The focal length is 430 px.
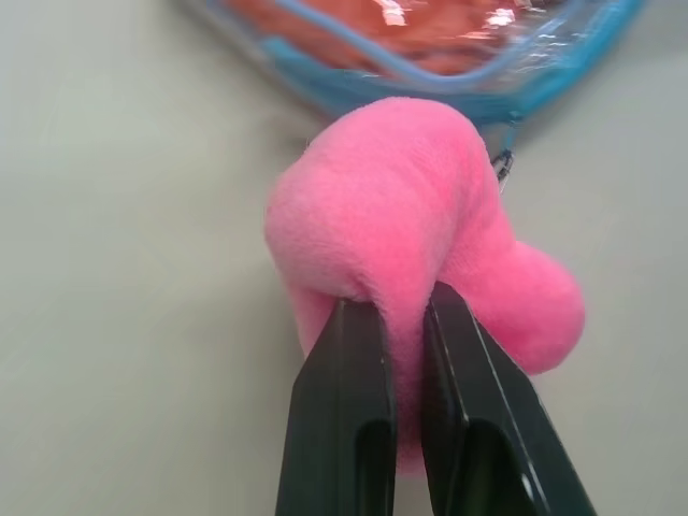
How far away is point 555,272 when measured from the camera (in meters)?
0.108

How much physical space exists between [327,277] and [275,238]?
14mm

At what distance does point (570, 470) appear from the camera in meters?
0.053

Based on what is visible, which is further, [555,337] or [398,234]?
[555,337]

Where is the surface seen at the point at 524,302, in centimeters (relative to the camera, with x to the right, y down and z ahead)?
(4.4, 1.1, 10.3)

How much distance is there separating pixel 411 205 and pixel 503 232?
0.127 feet

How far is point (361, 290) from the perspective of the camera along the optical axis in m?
0.072

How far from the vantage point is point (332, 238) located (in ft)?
0.237

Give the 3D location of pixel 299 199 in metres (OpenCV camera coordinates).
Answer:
(-0.008, -0.011, 0.077)

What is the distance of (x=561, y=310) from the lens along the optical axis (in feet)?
0.344

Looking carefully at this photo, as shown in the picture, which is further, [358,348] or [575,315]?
[575,315]

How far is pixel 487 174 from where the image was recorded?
0.102m

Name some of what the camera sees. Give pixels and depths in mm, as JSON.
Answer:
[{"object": "pink plush toy", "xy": [409, 211], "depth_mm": 79}]

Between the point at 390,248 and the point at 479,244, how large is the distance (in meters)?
0.038

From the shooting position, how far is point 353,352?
0.063 metres

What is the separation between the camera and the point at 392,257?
0.238 feet
